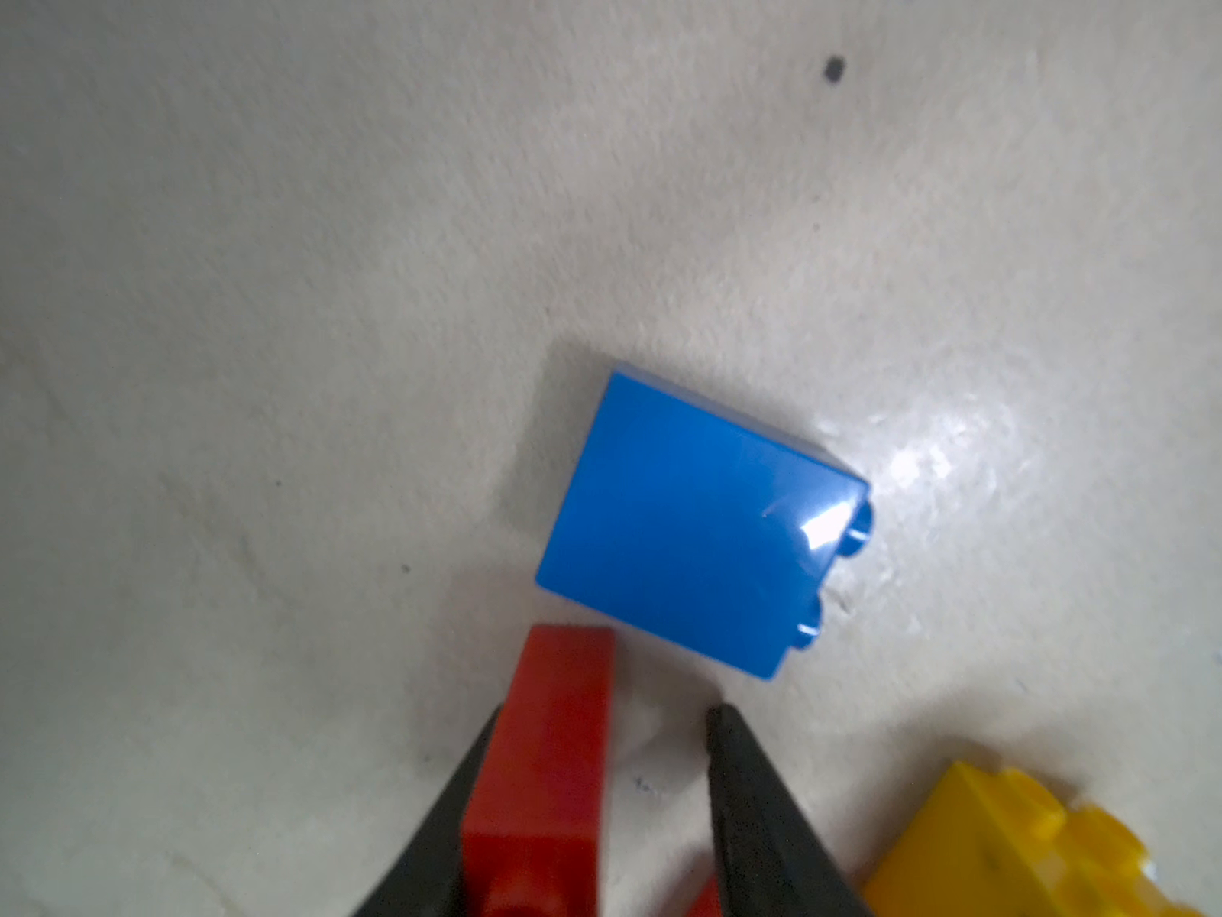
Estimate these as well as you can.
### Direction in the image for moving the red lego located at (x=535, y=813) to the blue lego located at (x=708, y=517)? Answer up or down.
Up.

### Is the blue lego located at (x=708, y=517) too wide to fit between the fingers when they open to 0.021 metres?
Yes.

